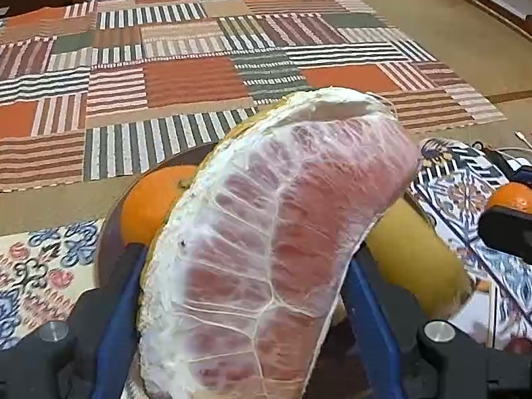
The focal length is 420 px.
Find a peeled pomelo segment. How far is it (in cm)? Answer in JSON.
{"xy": [253, 250], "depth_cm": 10.1}
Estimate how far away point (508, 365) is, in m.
0.06
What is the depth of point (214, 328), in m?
0.09
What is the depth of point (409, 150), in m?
0.12
